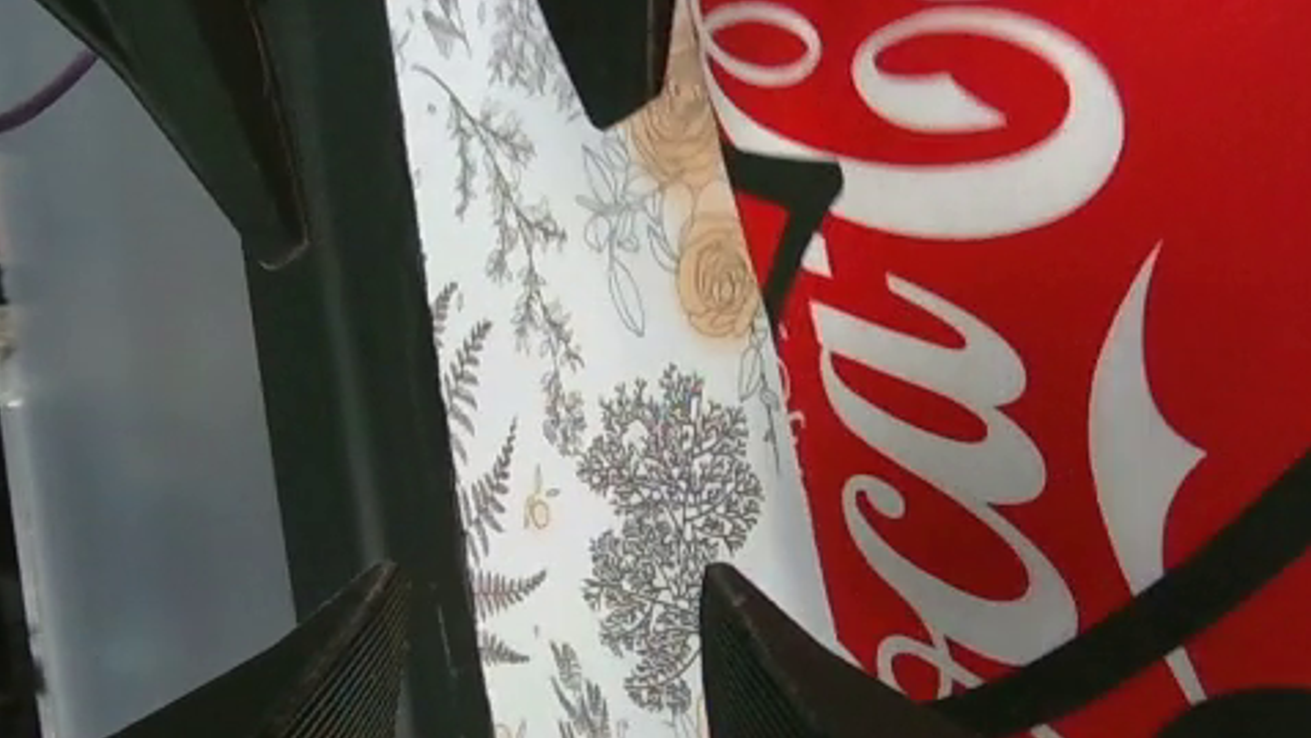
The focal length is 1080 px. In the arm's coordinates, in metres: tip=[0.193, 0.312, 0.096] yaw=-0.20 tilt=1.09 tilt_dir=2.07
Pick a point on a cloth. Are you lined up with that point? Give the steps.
Cloth: pixel (1068, 50)
Spot straight below the gripper: (812, 533)
Offset right in the image ≈ 0.042 m
Offset up in the image ≈ 0.073 m
Image right, in the arm's axes = (cos(yaw), sin(yaw)) = (cos(-0.20), sin(-0.20)) = (0.980, -0.199)
Image up, in the arm's axes = (-sin(yaw), cos(yaw)) = (0.199, 0.980)
Move = offset right × image right + offset up × image up = 0.042 × (0.980, -0.199) + 0.073 × (0.199, 0.980) = (0.056, 0.063) m
Goal = tip + move = (0.193, 0.312) + (0.056, 0.063) = (0.249, 0.375) m
Distance to move = √(0.056² + 0.063²) = 0.084 m
Lined up (within 0.02 m)? 0.084 ≥ 0.02, so no
